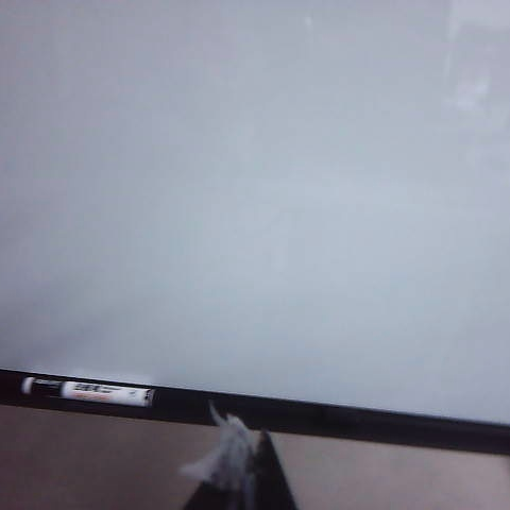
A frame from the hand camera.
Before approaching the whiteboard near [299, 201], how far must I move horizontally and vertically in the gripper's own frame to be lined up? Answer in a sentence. Move 0.8 centimeters right and 7.0 centimeters down.
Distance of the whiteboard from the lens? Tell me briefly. 38.8 centimeters or so.
